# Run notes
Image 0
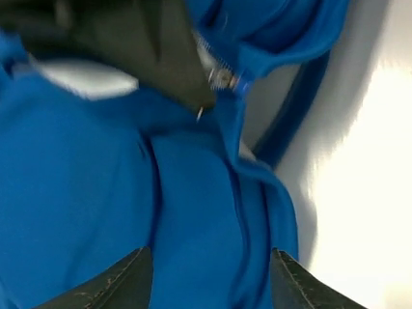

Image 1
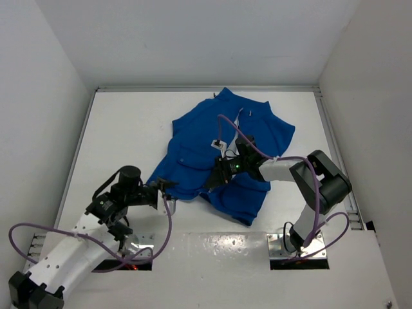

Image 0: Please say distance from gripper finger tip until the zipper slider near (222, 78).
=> Roughly 4.5in.
